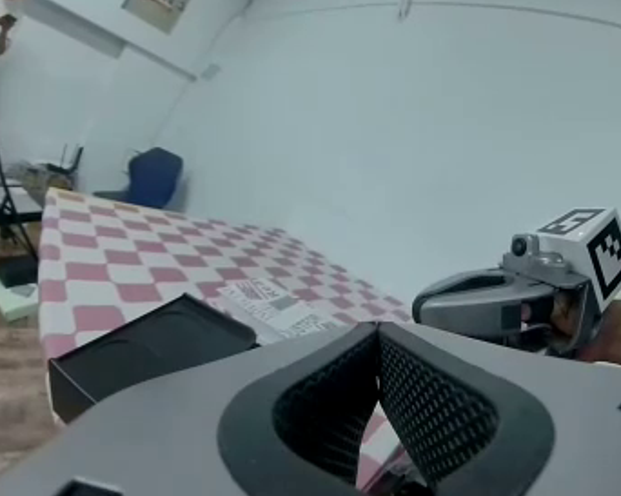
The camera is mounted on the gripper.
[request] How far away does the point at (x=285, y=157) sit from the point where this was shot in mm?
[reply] Roughly 1442 mm.
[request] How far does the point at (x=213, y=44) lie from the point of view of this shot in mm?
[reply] Roughly 2046 mm.
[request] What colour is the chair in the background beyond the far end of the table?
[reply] Dark blue
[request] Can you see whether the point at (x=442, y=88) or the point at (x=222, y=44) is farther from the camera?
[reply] The point at (x=222, y=44).
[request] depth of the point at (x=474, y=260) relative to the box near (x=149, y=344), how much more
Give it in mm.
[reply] Roughly 539 mm.
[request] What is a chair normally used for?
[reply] A chair is normally used for sitting on.
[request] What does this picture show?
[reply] A gripper's jaws are in the foreground over a table with a checked cloth, with a black tray-like box, some printed paper and a second gripper bearing a black-and-white marker nearby.
